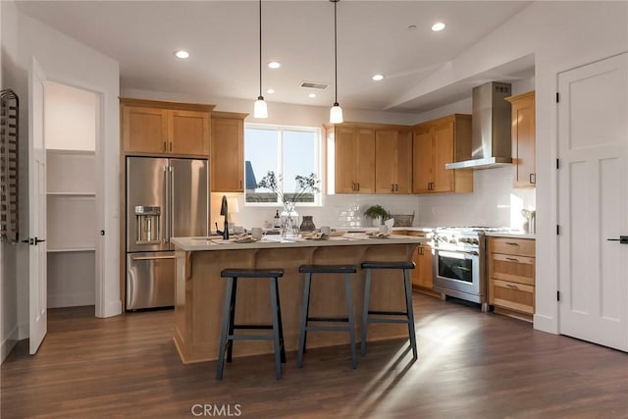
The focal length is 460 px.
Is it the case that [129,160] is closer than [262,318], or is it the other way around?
[262,318]

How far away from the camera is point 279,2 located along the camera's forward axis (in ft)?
13.9

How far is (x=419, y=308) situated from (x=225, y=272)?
3005 millimetres

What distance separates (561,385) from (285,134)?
16.9ft

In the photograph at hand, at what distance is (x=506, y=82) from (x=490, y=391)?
4.11 meters

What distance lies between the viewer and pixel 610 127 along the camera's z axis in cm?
389

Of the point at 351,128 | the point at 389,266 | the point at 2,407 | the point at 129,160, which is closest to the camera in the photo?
the point at 2,407

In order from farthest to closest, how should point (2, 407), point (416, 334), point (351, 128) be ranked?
point (351, 128) > point (416, 334) > point (2, 407)

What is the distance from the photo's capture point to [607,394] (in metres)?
2.89

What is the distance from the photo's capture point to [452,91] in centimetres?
622

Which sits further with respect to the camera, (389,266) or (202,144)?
(202,144)

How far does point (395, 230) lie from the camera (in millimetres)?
6762

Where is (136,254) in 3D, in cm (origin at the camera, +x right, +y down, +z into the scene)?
(-203, 52, 533)

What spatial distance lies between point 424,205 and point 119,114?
15.6ft

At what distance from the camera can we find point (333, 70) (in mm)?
5805

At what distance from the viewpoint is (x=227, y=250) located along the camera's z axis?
11.6 ft

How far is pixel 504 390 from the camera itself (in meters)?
2.95

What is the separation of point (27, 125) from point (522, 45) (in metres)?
4.75

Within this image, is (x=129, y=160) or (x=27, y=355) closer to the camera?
(x=27, y=355)

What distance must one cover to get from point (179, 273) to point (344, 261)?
4.55 feet

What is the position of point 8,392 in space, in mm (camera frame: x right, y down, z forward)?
(-1933, 1154, 2934)

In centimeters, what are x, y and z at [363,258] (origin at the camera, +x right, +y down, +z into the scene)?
(42, 42, 396)

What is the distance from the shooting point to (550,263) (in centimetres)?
438
